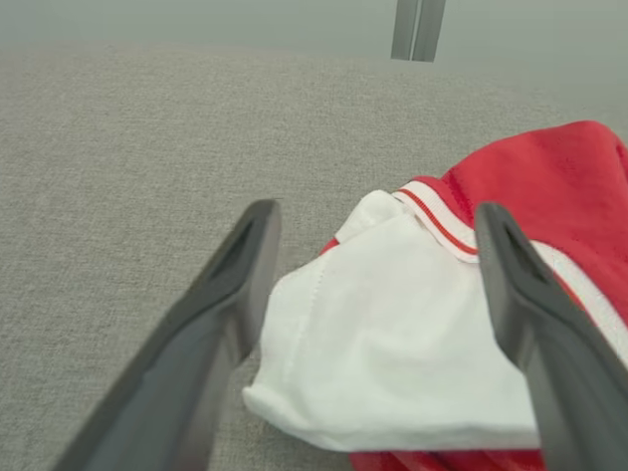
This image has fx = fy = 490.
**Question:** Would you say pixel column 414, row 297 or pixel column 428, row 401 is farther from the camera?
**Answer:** pixel column 414, row 297

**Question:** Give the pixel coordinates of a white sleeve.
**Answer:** column 382, row 348

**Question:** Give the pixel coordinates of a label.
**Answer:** Not in the image.

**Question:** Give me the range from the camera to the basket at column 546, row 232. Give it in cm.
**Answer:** Basket not found.

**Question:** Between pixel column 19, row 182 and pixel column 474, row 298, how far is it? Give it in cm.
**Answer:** 25.8

